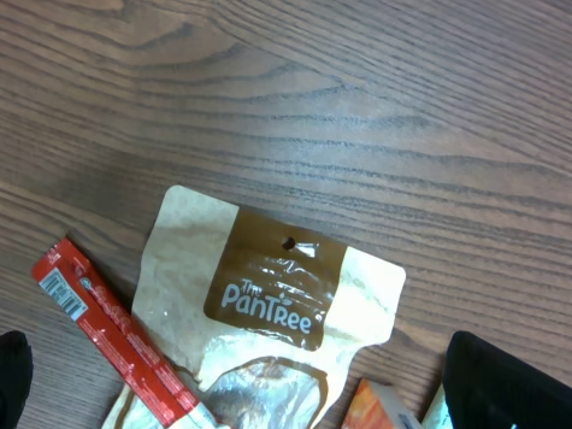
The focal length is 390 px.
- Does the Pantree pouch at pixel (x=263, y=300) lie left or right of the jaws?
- Right
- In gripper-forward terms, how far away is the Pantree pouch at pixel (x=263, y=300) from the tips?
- 4.2 in
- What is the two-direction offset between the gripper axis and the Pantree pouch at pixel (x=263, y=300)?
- 0.7 in to the right, 2.6 in down
